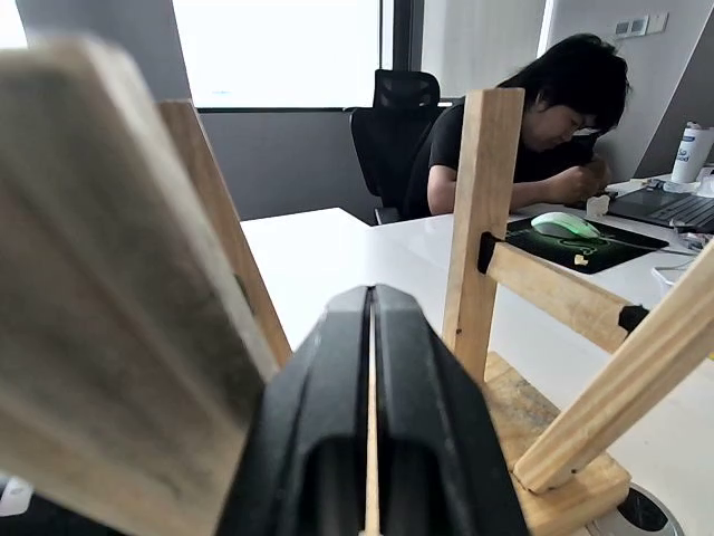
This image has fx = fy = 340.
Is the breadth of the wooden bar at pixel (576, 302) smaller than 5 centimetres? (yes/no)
Yes
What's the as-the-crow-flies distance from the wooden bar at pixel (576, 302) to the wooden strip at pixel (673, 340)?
~5.0 centimetres
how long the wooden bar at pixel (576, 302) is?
~8.0 centimetres
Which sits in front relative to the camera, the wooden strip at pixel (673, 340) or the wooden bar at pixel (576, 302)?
The wooden strip
